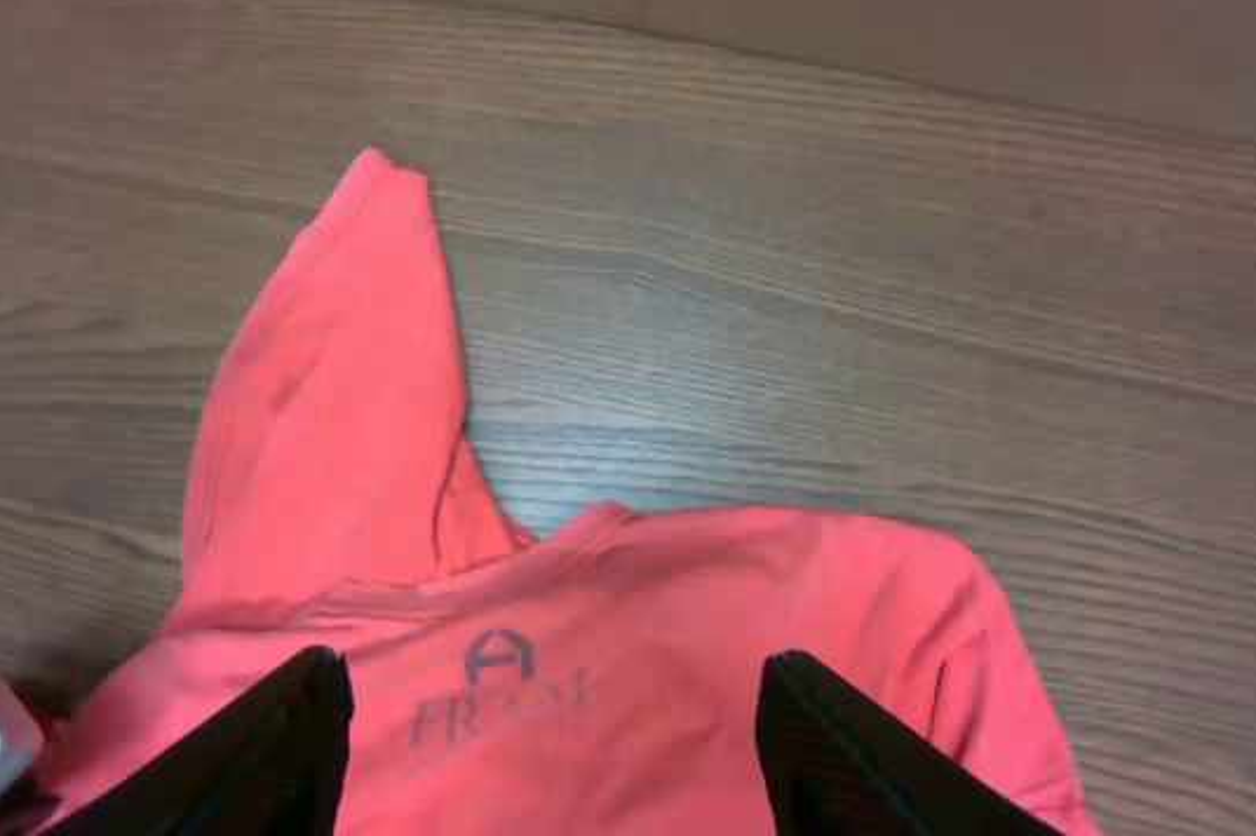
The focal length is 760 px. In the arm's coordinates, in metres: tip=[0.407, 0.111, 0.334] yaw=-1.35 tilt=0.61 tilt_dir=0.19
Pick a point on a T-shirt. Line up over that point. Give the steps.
T-shirt: pixel (555, 656)
Going straight down, the gripper lands at: (543, 580)
Gap right in the picture ~ 0.007 m
Gap up in the picture ~ -0.039 m
Picture right, in the arm's axes = (cos(yaw), sin(yaw)) = (cos(-1.35), sin(-1.35)) = (0.219, -0.976)
Picture up, in the arm's axes = (-sin(yaw), cos(yaw)) = (0.976, 0.219)
Move = gap right * picture right + gap up * picture up = 0.007 * (0.219, -0.976) + (-0.039) * (0.976, 0.219) = (-0.037, -0.015) m
New position = tip + move = (0.407, 0.111) + (-0.037, -0.015) = (0.370, 0.096) m
Distance to move = sqrt((-0.037)**2 + (-0.015)**2) = 0.040 m
Lined up already (within 0.02 m)? 0.040 >= 0.02, so no
